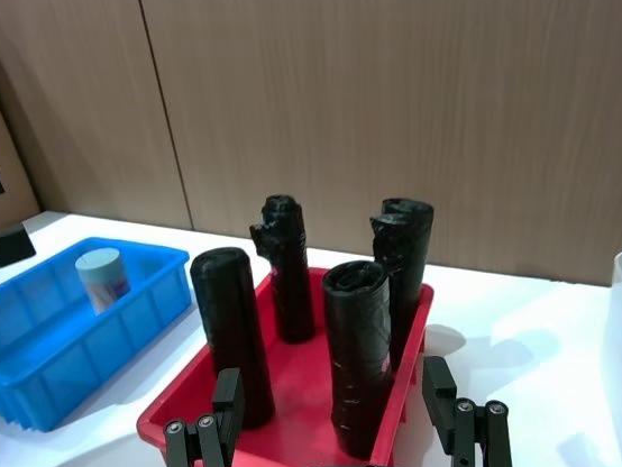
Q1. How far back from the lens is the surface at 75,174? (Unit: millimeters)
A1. 840 millimeters

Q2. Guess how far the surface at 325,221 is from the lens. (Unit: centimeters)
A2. 65.6 centimeters

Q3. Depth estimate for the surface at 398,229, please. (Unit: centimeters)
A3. 37.7 centimeters

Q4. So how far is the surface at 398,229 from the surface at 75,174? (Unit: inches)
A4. 27.7 inches

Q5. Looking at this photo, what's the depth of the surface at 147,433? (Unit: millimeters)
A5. 305 millimeters

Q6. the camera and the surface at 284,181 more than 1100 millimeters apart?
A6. no

